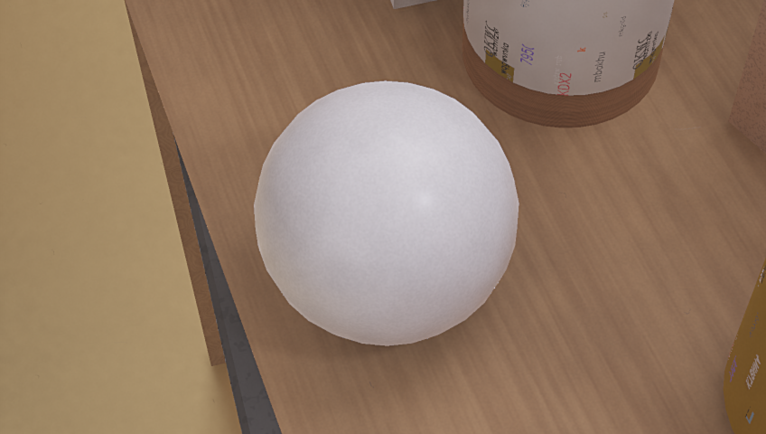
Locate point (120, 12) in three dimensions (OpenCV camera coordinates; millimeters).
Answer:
(-295, -230, 1573)

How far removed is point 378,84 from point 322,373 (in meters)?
0.078

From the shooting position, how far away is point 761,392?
1.066 ft

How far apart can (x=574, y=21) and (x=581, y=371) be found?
93 mm

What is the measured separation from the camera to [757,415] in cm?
33.1

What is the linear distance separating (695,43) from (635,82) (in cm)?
3.6

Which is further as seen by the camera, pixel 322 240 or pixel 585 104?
pixel 585 104

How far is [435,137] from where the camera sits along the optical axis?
32.9 cm

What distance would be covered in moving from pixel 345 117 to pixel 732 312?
0.122m

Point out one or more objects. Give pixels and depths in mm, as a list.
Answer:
- ball (386, 212): 321 mm

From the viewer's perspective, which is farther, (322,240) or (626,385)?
(626,385)

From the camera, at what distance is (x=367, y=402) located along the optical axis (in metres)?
0.361

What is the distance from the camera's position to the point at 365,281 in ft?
1.070

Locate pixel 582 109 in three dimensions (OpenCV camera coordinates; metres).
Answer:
(0.058, -0.031, 0.406)

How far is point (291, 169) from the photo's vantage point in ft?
1.090

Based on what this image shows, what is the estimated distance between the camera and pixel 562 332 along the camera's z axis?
373mm

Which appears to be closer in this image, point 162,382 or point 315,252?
point 315,252

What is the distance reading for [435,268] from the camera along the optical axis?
32.6cm
